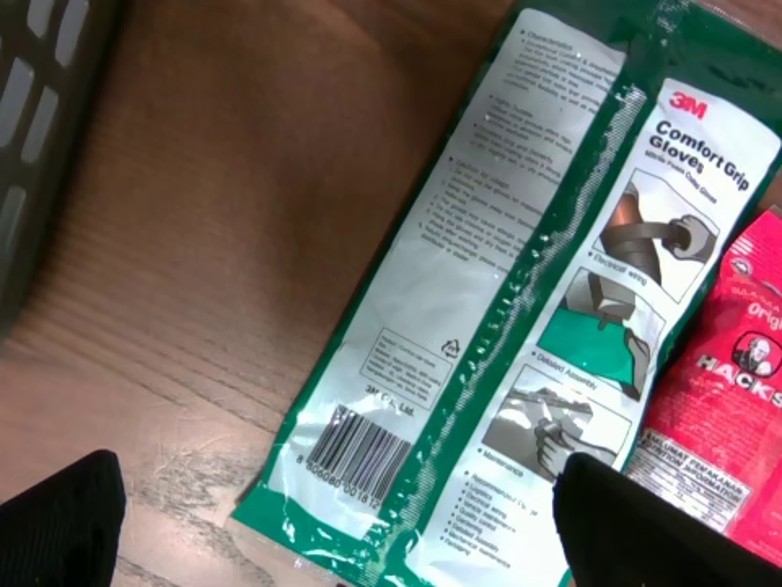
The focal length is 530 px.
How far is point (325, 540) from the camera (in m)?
0.224
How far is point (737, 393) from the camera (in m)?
0.213
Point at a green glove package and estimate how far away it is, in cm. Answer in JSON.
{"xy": [634, 114], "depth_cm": 22.2}
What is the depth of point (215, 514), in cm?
23.3
